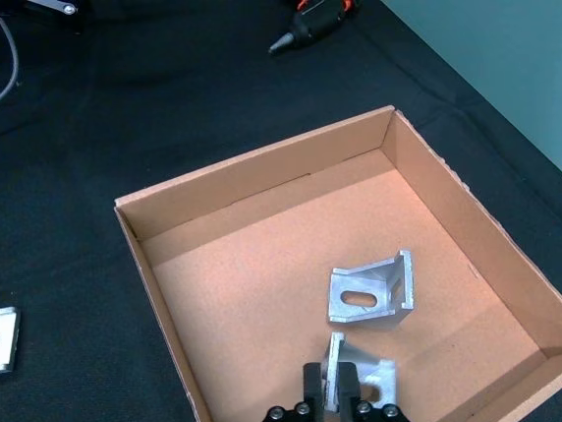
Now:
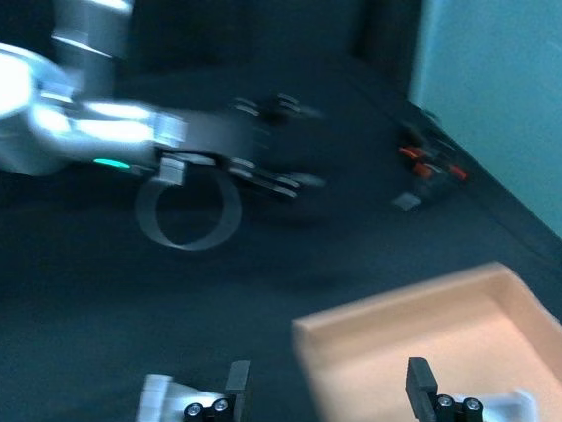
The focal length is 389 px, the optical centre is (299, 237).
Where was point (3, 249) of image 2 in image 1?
out of view
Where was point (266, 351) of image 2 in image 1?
[83, 245]
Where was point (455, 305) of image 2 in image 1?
[332, 161]
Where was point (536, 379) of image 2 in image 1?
[423, 234]
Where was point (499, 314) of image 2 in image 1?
[384, 165]
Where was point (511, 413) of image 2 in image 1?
[388, 276]
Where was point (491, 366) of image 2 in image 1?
[372, 226]
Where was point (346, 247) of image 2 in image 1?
[197, 104]
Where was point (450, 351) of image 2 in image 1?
[324, 215]
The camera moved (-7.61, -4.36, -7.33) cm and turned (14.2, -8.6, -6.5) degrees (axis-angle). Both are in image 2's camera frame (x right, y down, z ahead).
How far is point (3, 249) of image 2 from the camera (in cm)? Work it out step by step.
Same point in image 1: out of view, so can't triangulate
Depth by eye: about 40.1 cm
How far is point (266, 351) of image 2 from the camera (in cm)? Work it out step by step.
Same point in image 1: (83, 245)
Lens distortion: small
Corrected for the turn = (83, 245) rotated by (-14.2, 8.6, 6.5) degrees = (144, 319)
Disparity in x = 144 - 266 = -122 px
Pixels from centre = 144 - 299 = -155 px
Depth = (focal length * move right - pixels from centre * move ahead) / disparity = (389 * (-7.61) - (-155) * (-7.33)) / (-122) = (-2960.29 - 1136.15) / (-122) = -4096.44 / (-122) = 33.6 cm
